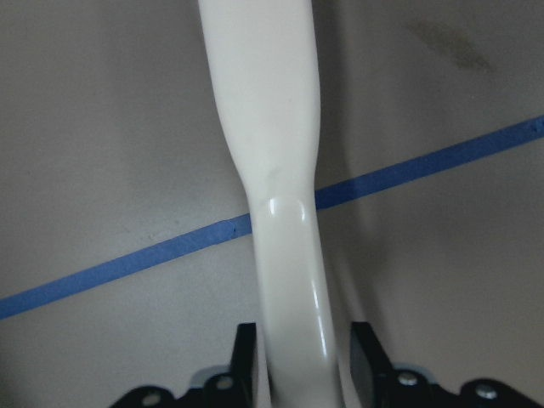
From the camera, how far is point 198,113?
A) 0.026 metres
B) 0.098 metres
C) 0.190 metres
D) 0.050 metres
C
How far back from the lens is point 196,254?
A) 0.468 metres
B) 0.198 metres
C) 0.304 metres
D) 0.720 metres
B
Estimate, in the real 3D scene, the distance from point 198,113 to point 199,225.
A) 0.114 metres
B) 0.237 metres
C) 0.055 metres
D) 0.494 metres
C
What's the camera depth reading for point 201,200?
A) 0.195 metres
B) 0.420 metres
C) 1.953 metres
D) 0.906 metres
A
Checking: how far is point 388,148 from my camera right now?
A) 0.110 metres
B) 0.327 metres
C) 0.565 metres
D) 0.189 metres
D
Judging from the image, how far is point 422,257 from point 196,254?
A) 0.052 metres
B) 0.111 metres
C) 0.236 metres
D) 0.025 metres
B
